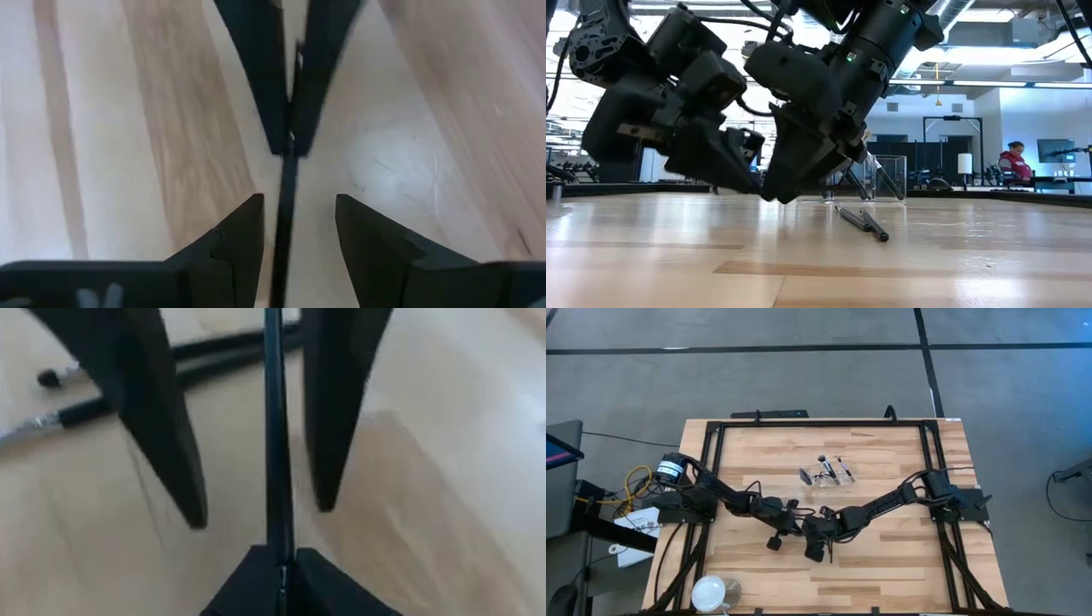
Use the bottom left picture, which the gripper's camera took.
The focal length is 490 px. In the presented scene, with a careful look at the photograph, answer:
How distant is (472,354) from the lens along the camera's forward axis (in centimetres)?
20.0

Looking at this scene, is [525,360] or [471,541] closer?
[471,541]

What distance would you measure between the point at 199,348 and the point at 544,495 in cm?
13.0

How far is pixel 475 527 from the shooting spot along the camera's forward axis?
0.15m

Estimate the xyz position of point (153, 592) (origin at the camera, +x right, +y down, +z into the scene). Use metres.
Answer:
(-0.032, 0.035, 0.130)

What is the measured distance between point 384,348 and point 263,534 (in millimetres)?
98

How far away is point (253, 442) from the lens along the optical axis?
16.5 cm

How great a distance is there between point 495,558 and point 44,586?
0.13 meters

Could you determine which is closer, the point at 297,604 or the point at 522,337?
the point at 297,604

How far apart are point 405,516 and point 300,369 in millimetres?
71

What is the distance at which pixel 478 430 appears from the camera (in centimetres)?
17.5

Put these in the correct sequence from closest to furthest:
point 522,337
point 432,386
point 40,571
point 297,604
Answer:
1. point 297,604
2. point 40,571
3. point 432,386
4. point 522,337

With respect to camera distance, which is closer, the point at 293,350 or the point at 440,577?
the point at 440,577

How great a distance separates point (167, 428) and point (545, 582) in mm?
112

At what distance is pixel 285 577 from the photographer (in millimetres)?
94

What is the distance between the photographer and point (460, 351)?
0.20 m

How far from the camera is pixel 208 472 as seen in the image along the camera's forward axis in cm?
15.7

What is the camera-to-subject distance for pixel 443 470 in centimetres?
16.3

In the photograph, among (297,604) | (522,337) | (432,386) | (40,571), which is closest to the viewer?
(297,604)

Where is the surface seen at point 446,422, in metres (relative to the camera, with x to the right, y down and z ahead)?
(0.060, -0.014, 0.177)

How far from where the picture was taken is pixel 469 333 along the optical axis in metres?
0.21

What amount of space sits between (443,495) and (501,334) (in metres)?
0.09

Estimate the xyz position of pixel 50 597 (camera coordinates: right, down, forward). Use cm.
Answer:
(-6.0, 3.6, 12.7)
